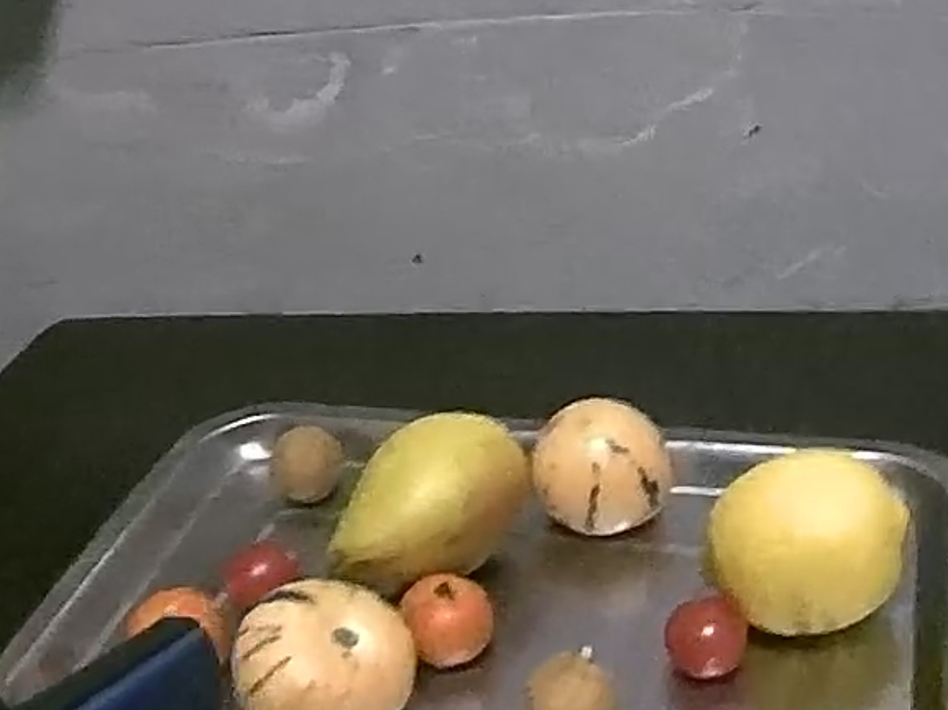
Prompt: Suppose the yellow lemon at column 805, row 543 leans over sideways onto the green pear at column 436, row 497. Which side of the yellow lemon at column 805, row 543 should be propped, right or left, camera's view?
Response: left

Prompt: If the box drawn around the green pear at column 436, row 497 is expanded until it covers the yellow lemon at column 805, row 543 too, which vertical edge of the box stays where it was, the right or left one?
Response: left

